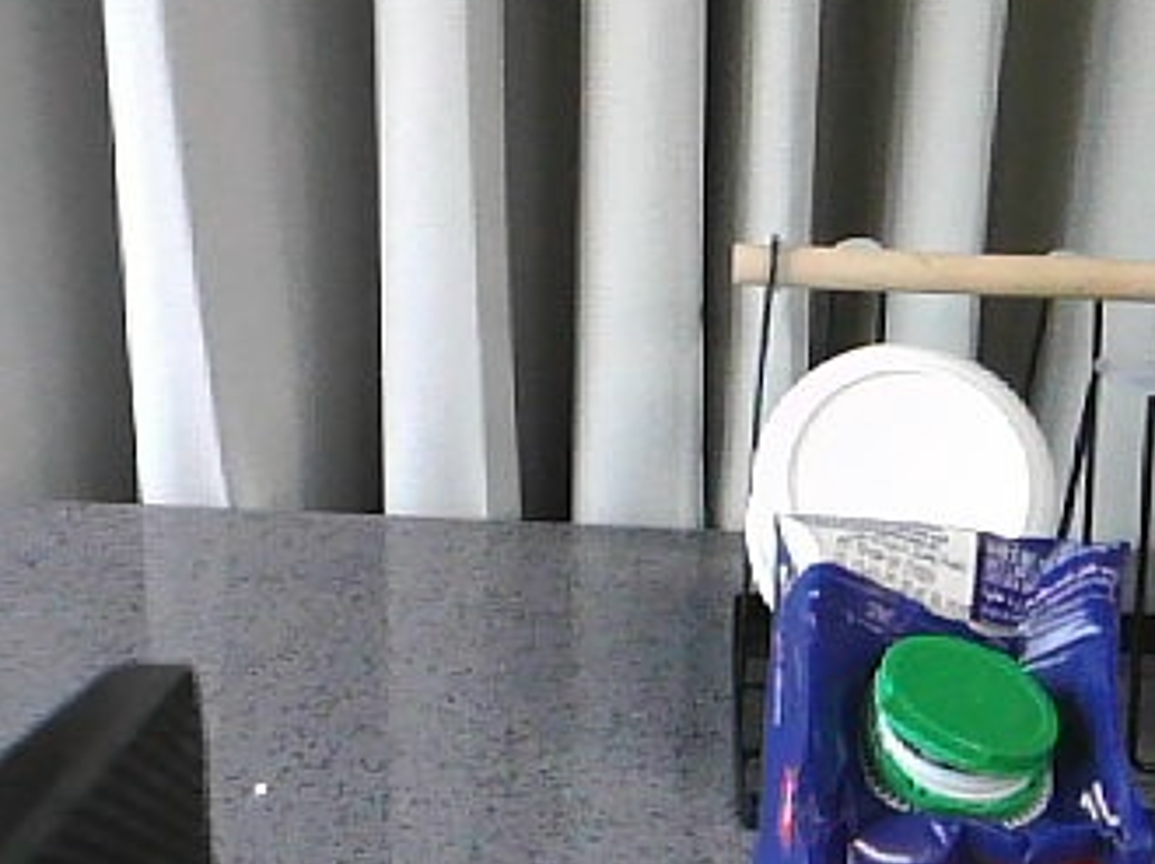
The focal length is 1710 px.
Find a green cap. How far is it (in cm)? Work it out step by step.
Pixel: (960, 725)
Edge pixels: (869, 714), (1056, 738)
Apparent size = √((1056 − 869)² + (738 − 714)²) = 189 px
True size ≈ 2.9 cm
Distance from the camera = focal length × true size / apparent size = 1710 × 2.9 / 189 = 26.2 cm
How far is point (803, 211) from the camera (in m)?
0.662
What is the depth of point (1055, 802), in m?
0.270
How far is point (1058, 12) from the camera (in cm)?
64.5
